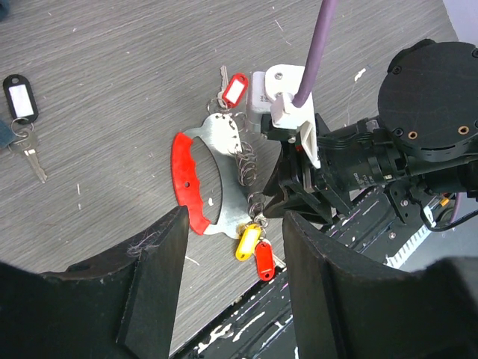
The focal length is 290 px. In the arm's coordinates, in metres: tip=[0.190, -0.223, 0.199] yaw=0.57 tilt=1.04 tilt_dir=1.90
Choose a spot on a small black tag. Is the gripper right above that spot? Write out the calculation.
Small black tag: at (22, 105)
Where the gripper would land: (170, 213)
Error right in the image ≈ -0.141 m
Error up in the image ≈ 0.099 m
Image right, in the arm's axes = (cos(yaw), sin(yaw)) = (cos(0.57), sin(0.57)) = (0.842, 0.540)
Image up, in the arm's axes = (-sin(yaw), cos(yaw)) = (-0.540, 0.842)
Move = error right × image right + error up × image up = -0.141 × (0.842, 0.540) + 0.099 × (-0.540, 0.842) = (-0.172, 0.007) m
Goal = tip + move = (0.190, -0.223) + (-0.172, 0.007) = (0.018, -0.216) m
Distance to move = √((-0.172)² + 0.007²) = 0.172 m
Lined up (within 0.02 m)? 0.172 ≥ 0.02, so no
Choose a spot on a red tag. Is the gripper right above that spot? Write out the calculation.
Red tag: at (237, 85)
Where the gripper would land: (170, 213)
Error right in the image ≈ 0.076 m
Error up in the image ≈ 0.158 m
Image right, in the arm's axes = (cos(yaw), sin(yaw)) = (cos(0.57), sin(0.57)) = (0.842, 0.540)
Image up, in the arm's axes = (-sin(yaw), cos(yaw)) = (-0.540, 0.842)
Move = error right × image right + error up × image up = 0.076 × (0.842, 0.540) + 0.158 × (-0.540, 0.842) = (-0.021, 0.174) m
Goal = tip + move = (0.190, -0.223) + (-0.021, 0.174) = (0.169, -0.049) m
Distance to move = √((-0.021)² + 0.174²) = 0.175 m
Lined up (within 0.02 m)? 0.175 ≥ 0.02, so no
